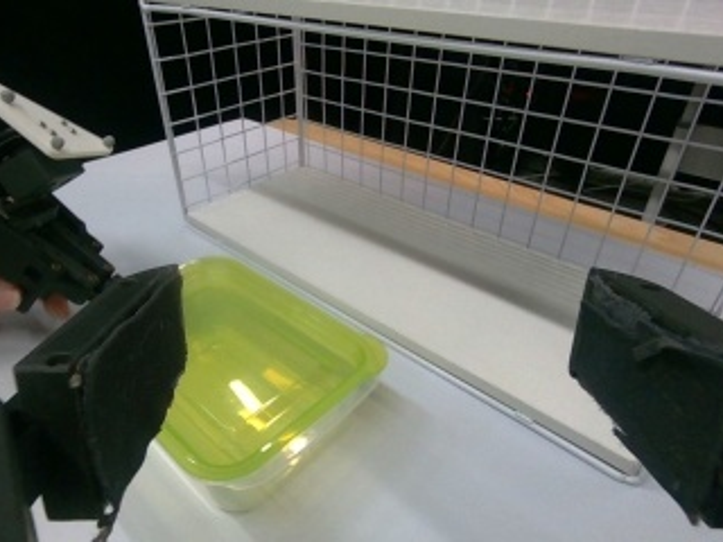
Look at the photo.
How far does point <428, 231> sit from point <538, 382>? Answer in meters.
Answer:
~0.178 meters
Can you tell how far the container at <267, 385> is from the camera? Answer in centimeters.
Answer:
~29.3 centimeters
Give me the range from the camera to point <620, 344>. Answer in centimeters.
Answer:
~8.4 centimeters
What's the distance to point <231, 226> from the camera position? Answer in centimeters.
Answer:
~42.9 centimeters
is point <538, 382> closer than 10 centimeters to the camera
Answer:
No
